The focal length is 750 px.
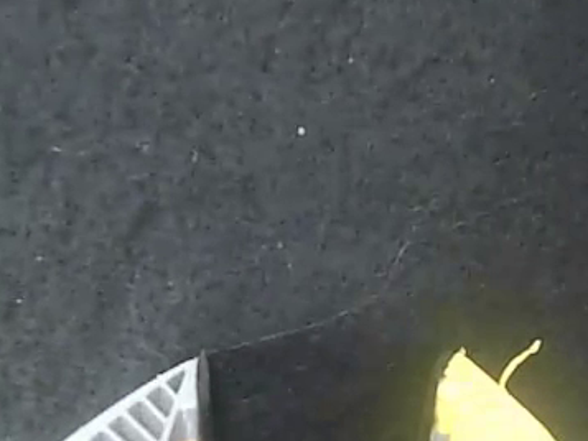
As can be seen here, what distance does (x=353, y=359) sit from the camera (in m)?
0.120

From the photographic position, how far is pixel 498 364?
4.82 inches

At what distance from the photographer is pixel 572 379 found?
12.4 centimetres

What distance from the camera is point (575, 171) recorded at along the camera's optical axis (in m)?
0.121

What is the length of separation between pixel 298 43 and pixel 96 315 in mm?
52

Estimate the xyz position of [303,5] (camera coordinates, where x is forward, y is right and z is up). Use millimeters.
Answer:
(115, 1, 32)

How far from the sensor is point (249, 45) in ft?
0.376

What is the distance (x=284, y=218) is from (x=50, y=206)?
0.036 meters

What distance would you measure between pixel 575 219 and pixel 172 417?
0.071 meters

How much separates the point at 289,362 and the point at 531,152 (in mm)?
51

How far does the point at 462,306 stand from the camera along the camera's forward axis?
12.1 cm

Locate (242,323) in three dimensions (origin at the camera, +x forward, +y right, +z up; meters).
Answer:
(0.118, -0.008, -0.016)

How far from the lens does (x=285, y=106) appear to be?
11.6cm

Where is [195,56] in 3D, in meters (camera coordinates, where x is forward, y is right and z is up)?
(0.114, -0.015, 0.024)

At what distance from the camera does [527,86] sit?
0.391 ft

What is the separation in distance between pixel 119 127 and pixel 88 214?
14 millimetres

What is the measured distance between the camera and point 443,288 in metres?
0.120

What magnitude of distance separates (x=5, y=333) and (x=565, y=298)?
0.293 feet
